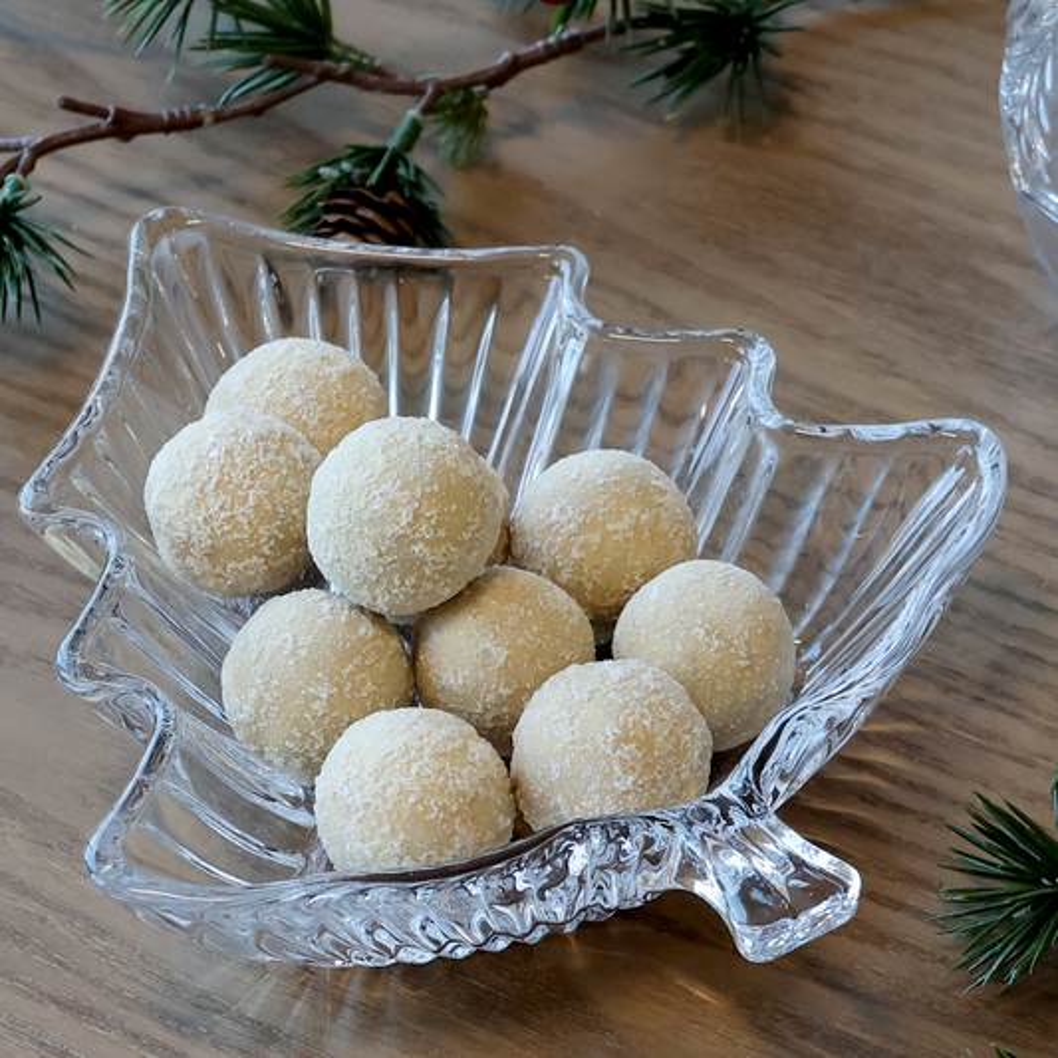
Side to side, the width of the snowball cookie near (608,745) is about 3 centimetres.
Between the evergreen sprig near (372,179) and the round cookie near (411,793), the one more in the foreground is the round cookie.
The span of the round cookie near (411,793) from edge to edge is 3 centimetres.
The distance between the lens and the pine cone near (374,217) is 41 centimetres.
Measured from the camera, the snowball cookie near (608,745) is 30 centimetres away.
